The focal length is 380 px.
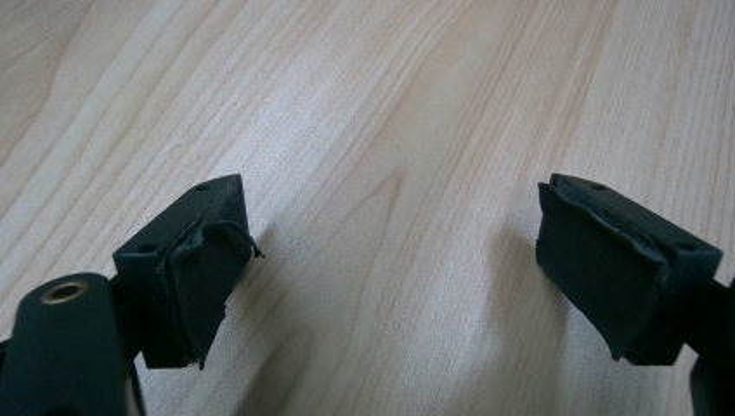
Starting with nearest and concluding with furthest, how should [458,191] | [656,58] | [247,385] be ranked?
[247,385], [458,191], [656,58]

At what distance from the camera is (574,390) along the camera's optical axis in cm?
8.7

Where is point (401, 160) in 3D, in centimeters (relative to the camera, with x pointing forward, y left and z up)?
(11.3, -1.0, 1.4)

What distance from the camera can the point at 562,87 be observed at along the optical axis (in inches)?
4.93

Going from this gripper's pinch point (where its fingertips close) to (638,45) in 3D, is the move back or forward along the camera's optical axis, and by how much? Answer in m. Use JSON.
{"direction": "forward", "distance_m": 0.022}

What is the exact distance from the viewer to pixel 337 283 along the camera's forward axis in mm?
97

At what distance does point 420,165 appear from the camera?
11.2 cm

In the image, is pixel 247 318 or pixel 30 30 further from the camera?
pixel 30 30

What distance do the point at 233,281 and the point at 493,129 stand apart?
0.088 meters

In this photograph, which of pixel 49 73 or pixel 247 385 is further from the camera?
pixel 49 73

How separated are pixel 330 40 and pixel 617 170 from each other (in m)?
0.103

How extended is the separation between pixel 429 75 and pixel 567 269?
0.078 metres

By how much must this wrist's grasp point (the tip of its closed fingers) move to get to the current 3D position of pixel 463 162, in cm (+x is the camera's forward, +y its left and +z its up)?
(0.1, -1.9, 1.6)

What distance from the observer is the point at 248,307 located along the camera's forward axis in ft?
0.309

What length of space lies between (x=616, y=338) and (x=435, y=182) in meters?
0.058

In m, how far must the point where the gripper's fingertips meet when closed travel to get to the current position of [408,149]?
0.020

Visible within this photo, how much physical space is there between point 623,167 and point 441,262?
65 millimetres

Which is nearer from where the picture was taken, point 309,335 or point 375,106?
point 309,335

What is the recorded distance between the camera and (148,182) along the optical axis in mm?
109

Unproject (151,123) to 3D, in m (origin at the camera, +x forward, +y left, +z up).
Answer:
(0.118, 0.068, 0.026)

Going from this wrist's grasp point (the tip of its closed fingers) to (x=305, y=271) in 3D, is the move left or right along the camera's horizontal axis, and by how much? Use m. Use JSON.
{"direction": "left", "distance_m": 0.026}

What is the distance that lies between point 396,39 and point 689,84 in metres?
0.100

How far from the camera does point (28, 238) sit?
0.332ft

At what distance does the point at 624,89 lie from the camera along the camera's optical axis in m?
0.125

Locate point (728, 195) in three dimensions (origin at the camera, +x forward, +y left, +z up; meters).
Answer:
(0.109, -0.105, 0.004)

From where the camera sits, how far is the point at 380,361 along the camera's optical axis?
3.51 inches

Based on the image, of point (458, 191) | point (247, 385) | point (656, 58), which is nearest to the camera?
point (247, 385)
